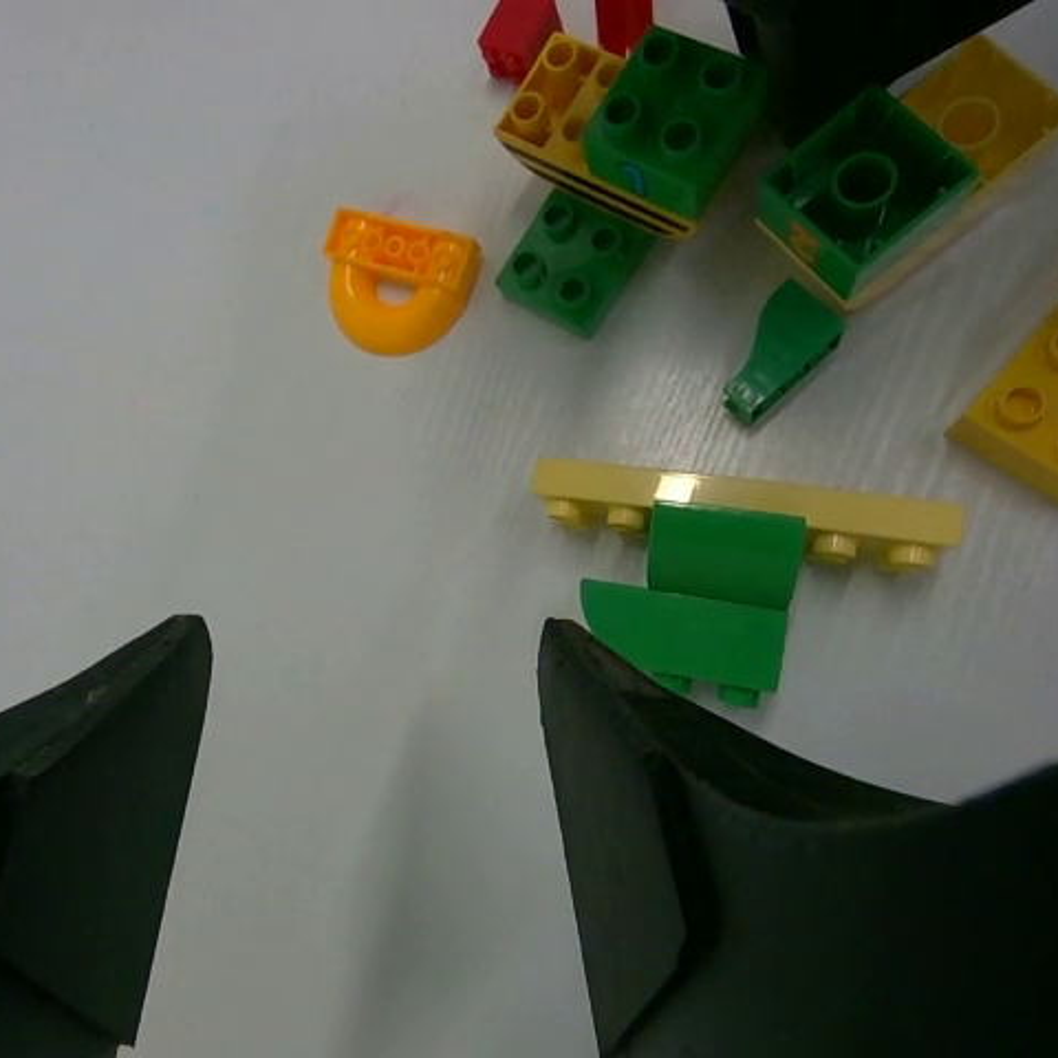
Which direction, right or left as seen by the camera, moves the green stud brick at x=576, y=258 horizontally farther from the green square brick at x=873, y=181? Left.
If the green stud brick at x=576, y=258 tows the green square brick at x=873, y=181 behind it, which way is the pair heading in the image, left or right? Left.
